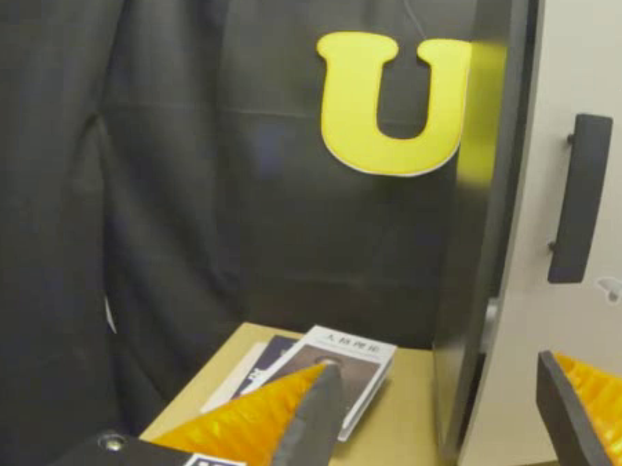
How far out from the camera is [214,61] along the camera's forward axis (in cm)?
68.8

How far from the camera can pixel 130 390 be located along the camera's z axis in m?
0.963

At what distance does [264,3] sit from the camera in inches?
25.25

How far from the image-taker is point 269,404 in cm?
13.9

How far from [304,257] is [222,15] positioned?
0.489 m

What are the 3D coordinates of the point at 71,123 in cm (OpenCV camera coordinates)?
(-49.2, -20.7, 76.2)

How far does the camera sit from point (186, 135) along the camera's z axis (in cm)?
73.5

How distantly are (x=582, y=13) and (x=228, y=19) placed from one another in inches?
23.27

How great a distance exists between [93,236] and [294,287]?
1.399ft

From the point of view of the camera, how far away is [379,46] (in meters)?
0.623

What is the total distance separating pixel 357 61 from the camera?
2.084 feet

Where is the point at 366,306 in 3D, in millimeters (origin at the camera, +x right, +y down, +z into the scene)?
(94, 154, 794)

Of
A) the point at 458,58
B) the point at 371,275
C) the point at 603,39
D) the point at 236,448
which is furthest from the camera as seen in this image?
the point at 371,275

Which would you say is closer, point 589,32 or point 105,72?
point 589,32

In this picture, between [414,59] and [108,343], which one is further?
[108,343]

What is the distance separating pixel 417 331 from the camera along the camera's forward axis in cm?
80.1

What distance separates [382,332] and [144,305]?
0.478 meters

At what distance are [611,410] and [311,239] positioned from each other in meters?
0.664

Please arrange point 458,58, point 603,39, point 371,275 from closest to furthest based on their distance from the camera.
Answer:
1. point 603,39
2. point 458,58
3. point 371,275

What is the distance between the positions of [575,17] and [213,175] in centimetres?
63.1

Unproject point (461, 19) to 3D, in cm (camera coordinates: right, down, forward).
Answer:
(23.0, -38.9, 60.2)

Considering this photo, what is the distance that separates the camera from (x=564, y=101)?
0.859ft

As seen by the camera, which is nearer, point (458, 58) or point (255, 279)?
point (458, 58)
